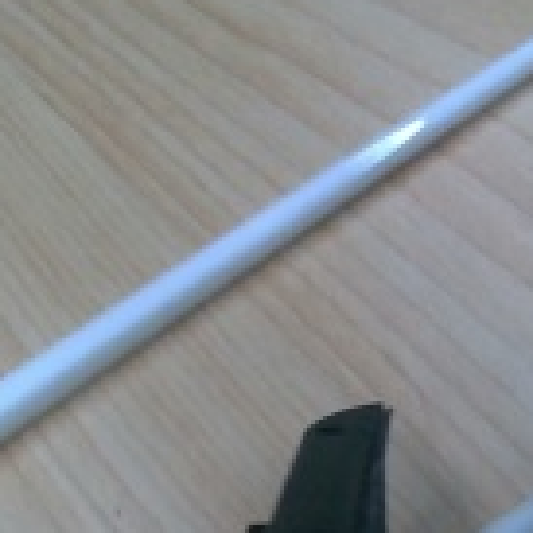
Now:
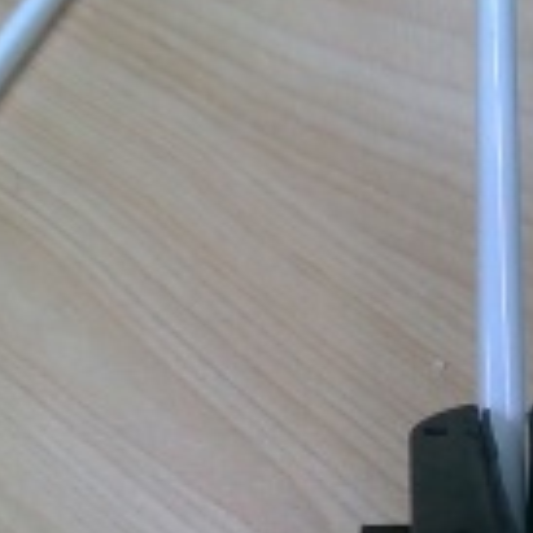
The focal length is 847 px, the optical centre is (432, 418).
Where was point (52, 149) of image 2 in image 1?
[189, 468]
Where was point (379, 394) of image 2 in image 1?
out of view
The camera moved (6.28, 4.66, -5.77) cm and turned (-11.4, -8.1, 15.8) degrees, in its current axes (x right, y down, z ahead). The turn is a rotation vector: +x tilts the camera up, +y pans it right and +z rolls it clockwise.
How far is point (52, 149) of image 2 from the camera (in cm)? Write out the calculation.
Same point in image 1: (189, 468)
Lens distortion: small
With the camera's turn undone = (189, 468) rotated by (11.4, 8.1, -15.8) degrees = (312, 348)
Disparity in x = 312 - 52 = 260 px
Pixels from centre = 312 - 432 = -120 px
Depth = (focal length * move right - pixels from centre * move ahead) / disparity = (847 * 6.28 - (-120) * (-5.77)) / 260 = (5319.16 - 692.4) / 260 = 4626.76 / 260 = 17.8 cm
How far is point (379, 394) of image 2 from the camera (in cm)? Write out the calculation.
Same point in image 1: out of view, so can't triangulate
Estimated depth ≈ 15.2 cm
